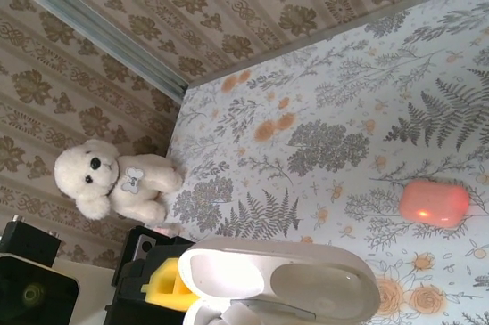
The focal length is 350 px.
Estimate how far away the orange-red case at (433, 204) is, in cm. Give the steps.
True size ≈ 4.3 cm
Opposite edges: (430, 224), (437, 183)
Size in the image = √((437 − 430)² + (224 − 183)²) = 42 px
Distance from the camera = focal length × true size ÷ size in the image = 350 × 4.3 ÷ 42 = 35.8 cm
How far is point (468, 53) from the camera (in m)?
0.395
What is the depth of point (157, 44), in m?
0.758
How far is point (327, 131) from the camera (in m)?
0.498
